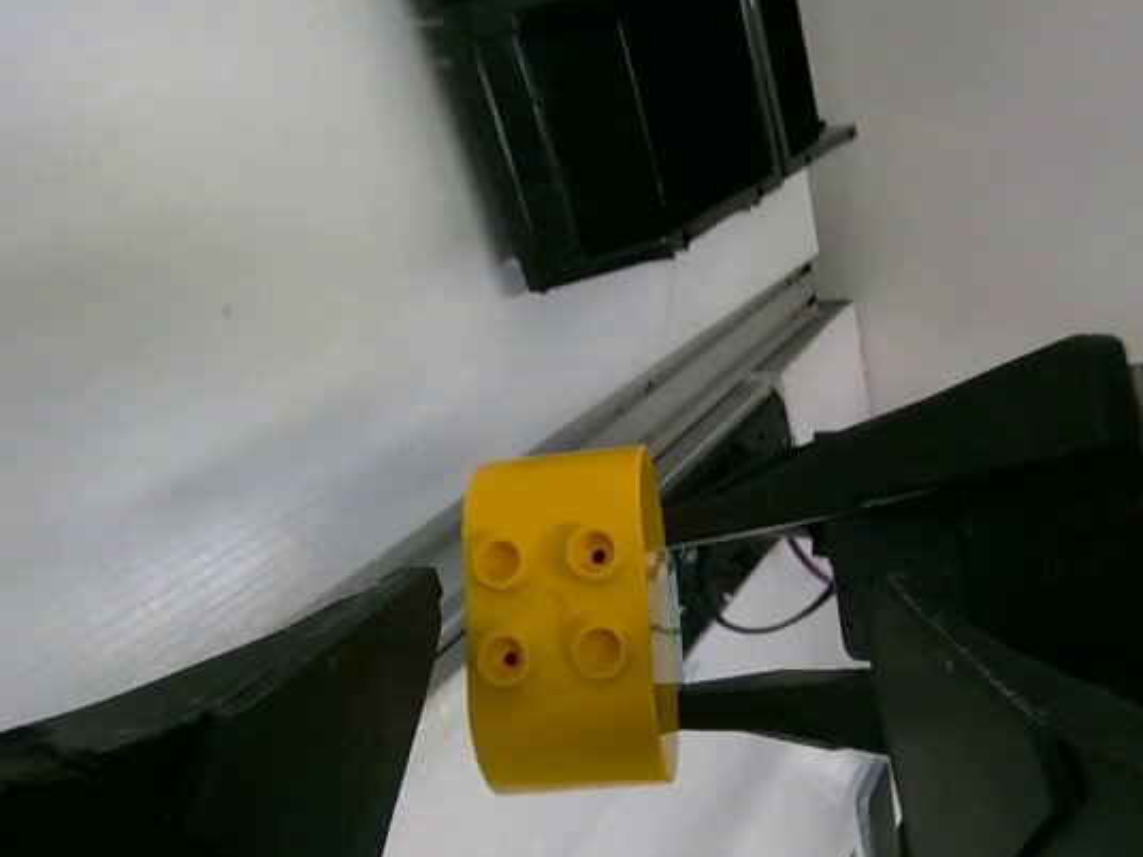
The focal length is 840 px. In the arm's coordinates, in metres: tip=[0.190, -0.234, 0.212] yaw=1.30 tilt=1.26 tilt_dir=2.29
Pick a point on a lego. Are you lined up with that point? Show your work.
Lego: pixel (576, 659)
Where the gripper would land, going straight down: (91, 562)
Offset right in the image: about -0.008 m, ignoring height (the point only appears right of the landing spot because of the viewpoint)
Offset up in the image: about -0.012 m
Image right, in the arm's axes = (cos(yaw), sin(yaw)) = (cos(1.30), sin(1.30)) = (0.267, 0.964)
Image up, in the arm's axes = (-sin(yaw), cos(yaw)) = (-0.964, 0.267)
Move = offset right * image right + offset up * image up = -0.008 * (0.267, 0.964) + (-0.012) * (-0.964, 0.267) = (0.009, -0.011) m
Goal = tip + move = (0.190, -0.234) + (0.009, -0.011) = (0.199, -0.245) m
Length of the move = sqrt(0.009^2 + (-0.011)^2) = 0.014 m
Lined up (within 0.02 m)? 0.014 < 0.02, so yes
